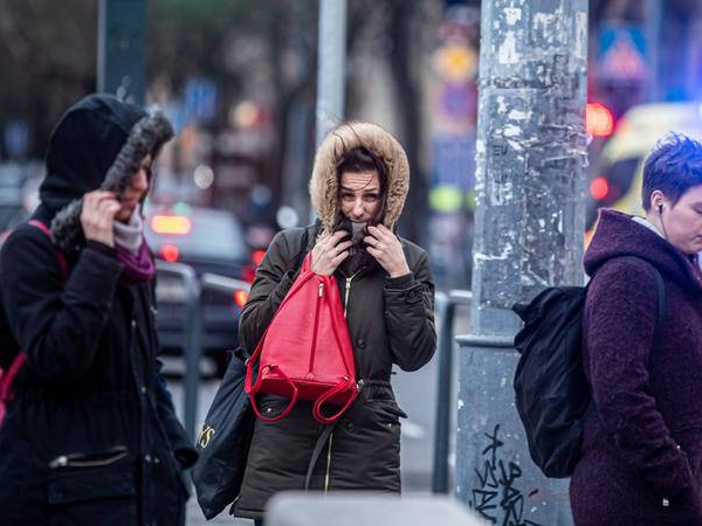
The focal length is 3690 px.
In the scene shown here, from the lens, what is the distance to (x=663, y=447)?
29.0ft

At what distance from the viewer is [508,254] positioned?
37.4ft

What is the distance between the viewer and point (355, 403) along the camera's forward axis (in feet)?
33.4

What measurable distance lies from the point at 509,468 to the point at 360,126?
55.8 inches

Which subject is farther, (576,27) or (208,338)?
(208,338)

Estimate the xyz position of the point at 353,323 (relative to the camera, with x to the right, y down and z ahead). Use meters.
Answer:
(0.01, 0.17, 10.30)

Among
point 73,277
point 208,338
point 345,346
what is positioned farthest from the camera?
point 208,338

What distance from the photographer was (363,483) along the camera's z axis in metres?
10.1

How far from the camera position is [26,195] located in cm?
4094

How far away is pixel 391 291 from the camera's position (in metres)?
10.2

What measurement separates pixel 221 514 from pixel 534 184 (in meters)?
5.84

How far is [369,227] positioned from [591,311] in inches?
50.1

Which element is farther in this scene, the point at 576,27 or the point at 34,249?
the point at 576,27

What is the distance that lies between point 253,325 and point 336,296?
0.28 metres

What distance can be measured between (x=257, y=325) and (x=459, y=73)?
6955cm

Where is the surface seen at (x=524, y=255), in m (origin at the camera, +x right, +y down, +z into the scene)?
(0.54, -0.02, 11.36)

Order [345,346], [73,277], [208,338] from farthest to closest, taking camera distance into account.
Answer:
[208,338] → [345,346] → [73,277]

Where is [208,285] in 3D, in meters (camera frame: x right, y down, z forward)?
(-0.78, 0.13, 20.33)

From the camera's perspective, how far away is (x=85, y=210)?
866cm

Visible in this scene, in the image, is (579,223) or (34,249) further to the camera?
(579,223)

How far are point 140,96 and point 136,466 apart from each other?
30.1 feet

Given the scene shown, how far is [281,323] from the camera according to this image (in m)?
10.2

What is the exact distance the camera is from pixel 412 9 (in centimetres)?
6825
